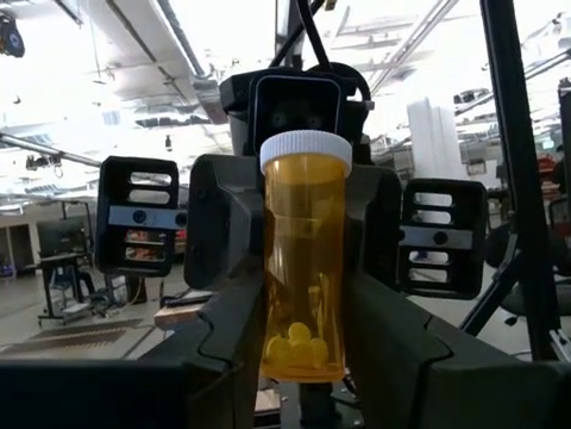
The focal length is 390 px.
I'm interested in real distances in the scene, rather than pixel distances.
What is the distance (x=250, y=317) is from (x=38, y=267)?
19.390 ft

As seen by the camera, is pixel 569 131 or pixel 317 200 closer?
pixel 317 200

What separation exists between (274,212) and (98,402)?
0.226 ft

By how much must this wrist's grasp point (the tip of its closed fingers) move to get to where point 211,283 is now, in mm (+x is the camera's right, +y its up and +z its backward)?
(-41, -11, -66)

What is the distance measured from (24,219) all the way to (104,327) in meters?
2.03

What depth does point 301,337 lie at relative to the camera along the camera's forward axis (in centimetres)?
9.0

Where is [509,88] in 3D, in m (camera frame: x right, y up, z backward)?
(0.328, 0.184, -0.573)

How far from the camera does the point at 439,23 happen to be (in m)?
4.27

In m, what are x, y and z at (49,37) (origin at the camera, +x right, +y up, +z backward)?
(-2.135, 1.597, -3.388)

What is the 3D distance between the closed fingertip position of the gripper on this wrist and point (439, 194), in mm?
106

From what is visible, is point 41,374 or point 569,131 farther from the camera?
point 569,131

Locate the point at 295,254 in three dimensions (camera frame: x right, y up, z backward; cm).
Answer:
(0.2, -1.0, -9.2)

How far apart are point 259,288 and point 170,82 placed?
4910 millimetres

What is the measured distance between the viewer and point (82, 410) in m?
0.03

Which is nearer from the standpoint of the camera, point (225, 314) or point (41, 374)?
point (41, 374)

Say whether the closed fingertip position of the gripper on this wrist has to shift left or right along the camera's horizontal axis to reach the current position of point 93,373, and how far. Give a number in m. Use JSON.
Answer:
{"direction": "left", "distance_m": 0.024}

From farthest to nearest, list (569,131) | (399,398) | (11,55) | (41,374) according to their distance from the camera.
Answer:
(11,55) > (569,131) > (399,398) > (41,374)

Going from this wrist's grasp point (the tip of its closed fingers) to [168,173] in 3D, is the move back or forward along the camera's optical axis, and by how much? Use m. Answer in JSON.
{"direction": "forward", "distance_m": 0.087}

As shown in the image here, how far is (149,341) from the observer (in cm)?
372.8

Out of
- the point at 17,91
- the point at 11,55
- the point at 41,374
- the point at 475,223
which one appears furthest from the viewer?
the point at 17,91

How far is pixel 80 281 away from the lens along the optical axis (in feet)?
17.36

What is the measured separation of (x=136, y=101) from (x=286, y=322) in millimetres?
5233

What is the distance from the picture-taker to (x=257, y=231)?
0.11 metres

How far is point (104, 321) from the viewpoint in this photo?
15.209ft

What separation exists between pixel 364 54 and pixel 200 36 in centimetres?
202.1

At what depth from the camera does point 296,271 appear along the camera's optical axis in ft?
0.30

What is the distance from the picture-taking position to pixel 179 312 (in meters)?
1.56
